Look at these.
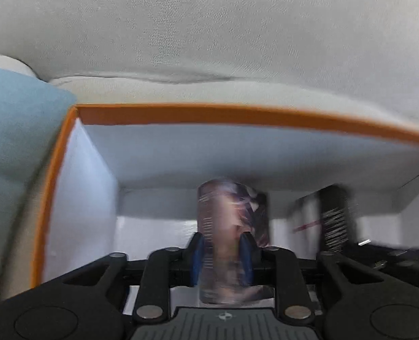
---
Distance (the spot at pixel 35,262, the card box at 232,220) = 12 cm.
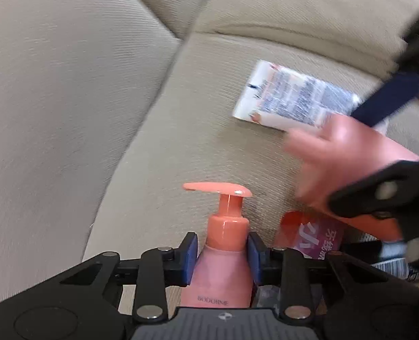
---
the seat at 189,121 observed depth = 24 cm.
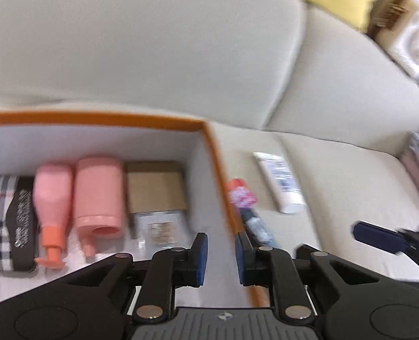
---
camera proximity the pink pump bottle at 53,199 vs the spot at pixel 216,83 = The pink pump bottle at 53,199.
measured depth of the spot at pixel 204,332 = 5 cm.
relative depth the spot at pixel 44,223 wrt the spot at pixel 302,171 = -23 cm.
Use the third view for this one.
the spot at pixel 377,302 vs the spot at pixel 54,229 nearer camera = The spot at pixel 377,302.
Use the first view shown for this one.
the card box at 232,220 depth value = 16 cm.
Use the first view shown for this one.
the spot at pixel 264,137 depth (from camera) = 16 cm.
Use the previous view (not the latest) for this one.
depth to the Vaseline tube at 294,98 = 19 cm.
